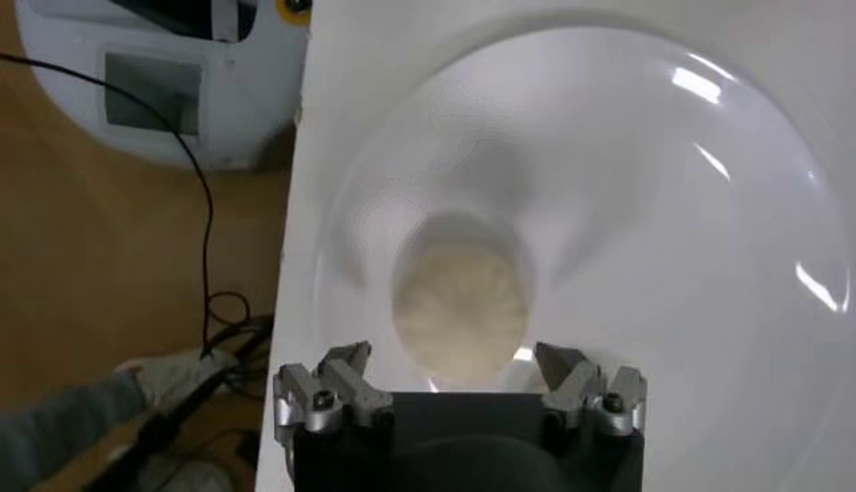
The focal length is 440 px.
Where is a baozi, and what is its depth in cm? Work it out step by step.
Position in the image: (459, 301)
Edges: (460, 242), (460, 380)
Apparent size = 380 - 242 = 138 px
Actual size ≈ 8.9 cm
Distance from the camera = focal length × actual size / apparent size = 440 × 8.9 / 138 = 28.4 cm
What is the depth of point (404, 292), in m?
0.277
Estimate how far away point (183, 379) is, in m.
0.968
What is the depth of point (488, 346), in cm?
28.1
